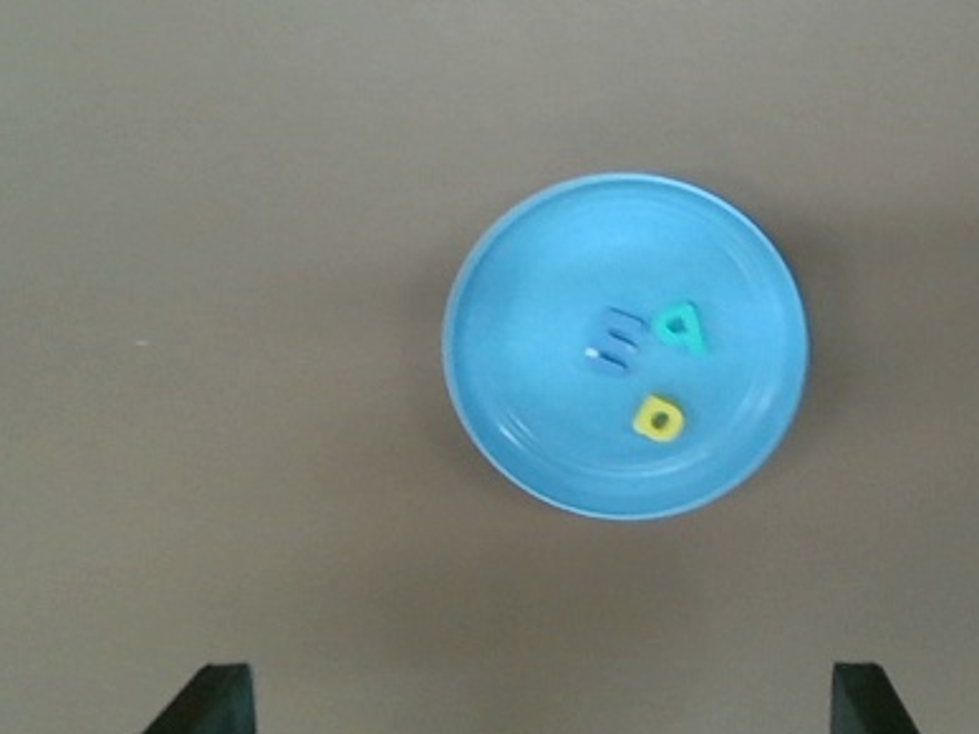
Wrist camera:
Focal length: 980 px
1. What lateral offset separates the blue plate at (627, 329) from the gripper's fingertips? Report lengths in metres. Use signs: + is right.
0.020
